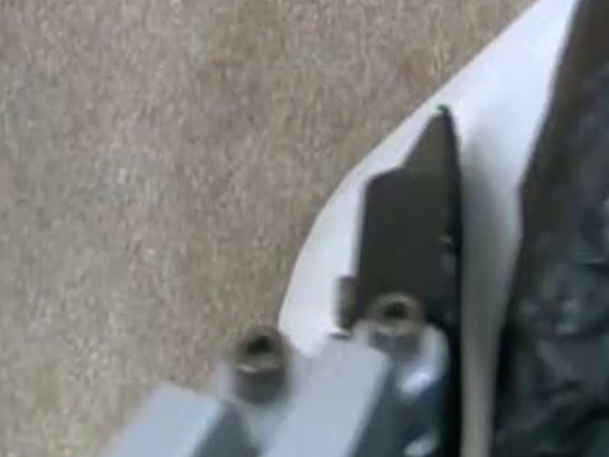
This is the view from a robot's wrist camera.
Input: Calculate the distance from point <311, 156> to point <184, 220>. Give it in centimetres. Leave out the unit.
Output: 6.1
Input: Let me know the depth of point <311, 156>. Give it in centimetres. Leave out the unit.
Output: 32.8
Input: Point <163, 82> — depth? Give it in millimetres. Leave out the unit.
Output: 315
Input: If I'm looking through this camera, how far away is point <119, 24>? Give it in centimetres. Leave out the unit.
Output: 31.2
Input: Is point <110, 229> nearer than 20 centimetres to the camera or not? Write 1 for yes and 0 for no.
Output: 0
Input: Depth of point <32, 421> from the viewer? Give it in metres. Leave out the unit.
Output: 0.300
